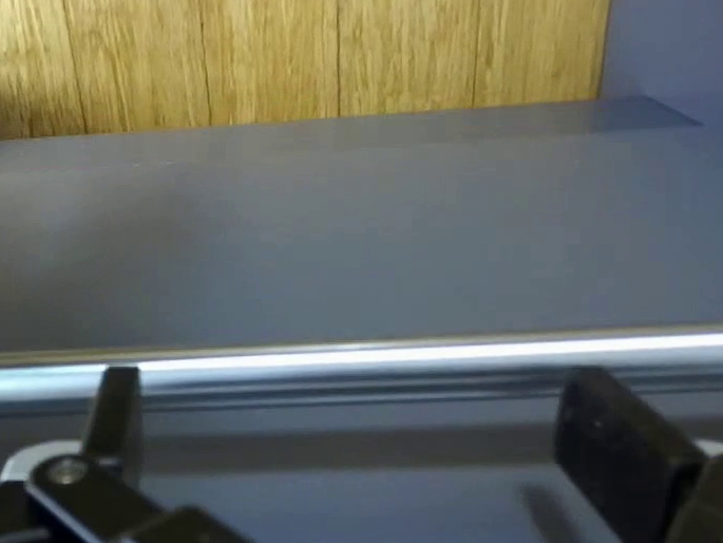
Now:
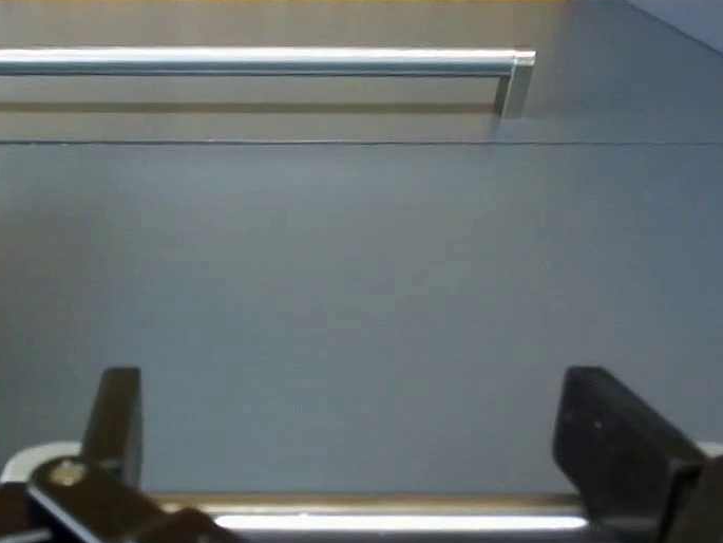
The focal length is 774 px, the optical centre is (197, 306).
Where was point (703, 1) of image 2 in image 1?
[718, 97]
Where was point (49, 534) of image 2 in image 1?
on the gripper
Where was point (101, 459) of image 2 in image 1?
on the gripper
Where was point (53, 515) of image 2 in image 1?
on the gripper
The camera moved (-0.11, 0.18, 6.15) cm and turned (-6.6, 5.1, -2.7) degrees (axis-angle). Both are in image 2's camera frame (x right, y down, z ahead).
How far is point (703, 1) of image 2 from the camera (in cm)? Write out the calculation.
In image 1: (718, 97)
Lens distortion: small
Corrected for the turn = (718, 97) rotated by (6.6, -5.1, 2.7) degrees = (650, 36)
Disparity in x = 650 - 703 = -53 px
Pixels from centre = 650 - 197 = 453 px
Depth = (focal length * move right - pixels from centre * move ahead) / disparity = (774 * (-0.11) - 453 * 6.15) / (-53) = (-85.14 - 2785.95) / (-53) = -2871.09 / (-53) = 54.2 cm
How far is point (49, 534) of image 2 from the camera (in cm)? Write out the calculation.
In image 1: it moves with the camera, so can't triangulate
Depth: about 11.2 cm
